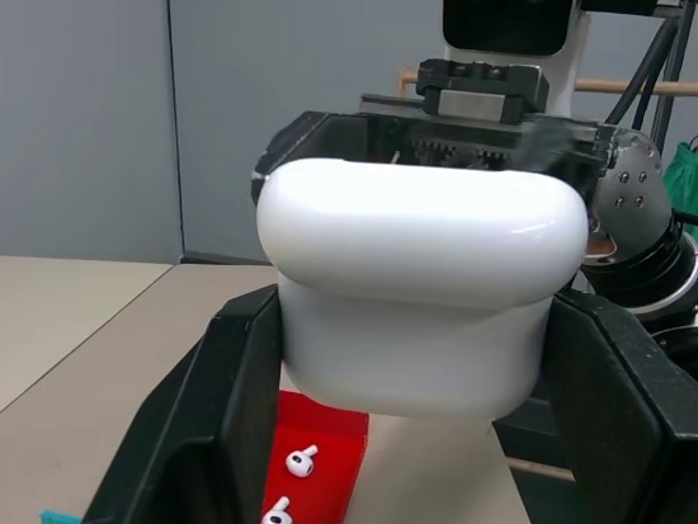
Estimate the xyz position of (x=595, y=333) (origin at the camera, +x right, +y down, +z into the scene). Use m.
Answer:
(0.038, 0.011, 0.076)

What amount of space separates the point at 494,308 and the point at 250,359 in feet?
0.130

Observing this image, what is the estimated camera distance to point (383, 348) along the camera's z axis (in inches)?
3.56

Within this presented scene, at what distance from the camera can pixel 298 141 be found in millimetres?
113

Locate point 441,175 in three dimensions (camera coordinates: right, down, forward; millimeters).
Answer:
(15, -14, 79)

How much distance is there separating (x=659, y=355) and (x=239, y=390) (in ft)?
0.195

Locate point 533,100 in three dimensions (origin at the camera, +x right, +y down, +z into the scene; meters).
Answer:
(0.052, -0.046, 0.140)

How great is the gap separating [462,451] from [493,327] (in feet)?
0.976

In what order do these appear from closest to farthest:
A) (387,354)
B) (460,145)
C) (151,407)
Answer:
(151,407), (387,354), (460,145)

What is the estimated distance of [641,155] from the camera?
228 millimetres

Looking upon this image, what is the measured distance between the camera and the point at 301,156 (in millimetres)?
111

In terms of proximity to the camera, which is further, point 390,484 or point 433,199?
point 390,484

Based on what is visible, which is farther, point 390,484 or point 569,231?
point 390,484

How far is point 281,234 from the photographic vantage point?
0.078 meters

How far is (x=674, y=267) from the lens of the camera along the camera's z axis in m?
0.261

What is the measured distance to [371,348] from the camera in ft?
0.298

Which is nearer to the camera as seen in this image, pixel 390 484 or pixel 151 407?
pixel 151 407

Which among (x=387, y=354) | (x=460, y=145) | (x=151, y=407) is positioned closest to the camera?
(x=151, y=407)

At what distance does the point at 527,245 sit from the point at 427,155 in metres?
0.068

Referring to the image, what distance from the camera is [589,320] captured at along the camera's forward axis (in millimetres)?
79

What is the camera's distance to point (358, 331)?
0.296 feet

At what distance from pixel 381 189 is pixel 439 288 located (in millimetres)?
18

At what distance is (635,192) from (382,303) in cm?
20.2
